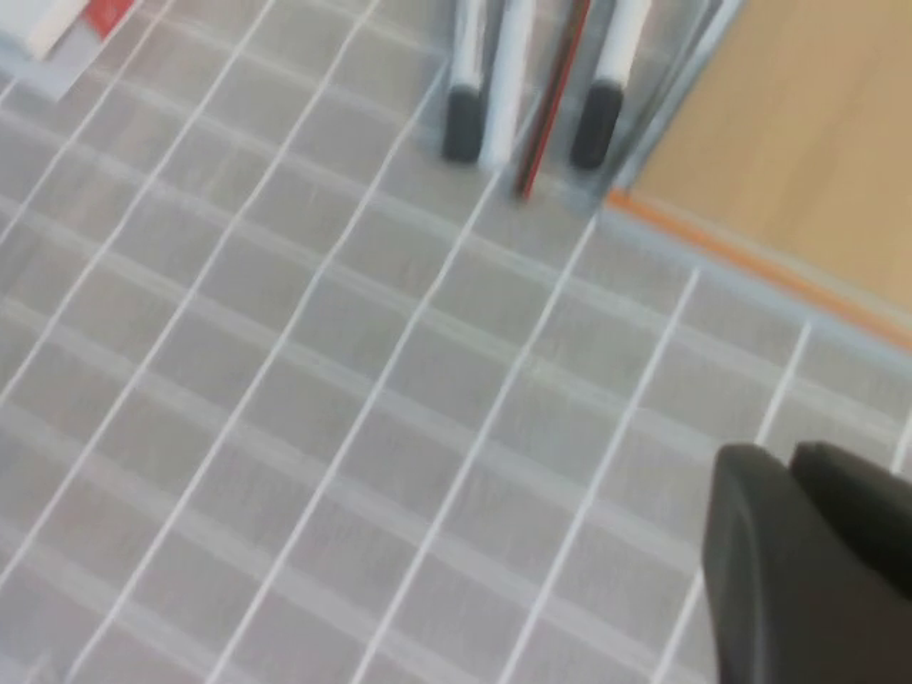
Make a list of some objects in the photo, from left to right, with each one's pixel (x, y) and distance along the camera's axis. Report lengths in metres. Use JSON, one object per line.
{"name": "white pen", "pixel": [465, 116], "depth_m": 0.385}
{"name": "white pen", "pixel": [510, 59], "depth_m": 0.393}
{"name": "dark red pencil", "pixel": [572, 36], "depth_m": 0.401}
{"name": "white pen", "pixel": [603, 104], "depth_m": 0.379}
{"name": "brown cardboard notebook", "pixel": [794, 141], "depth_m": 0.348}

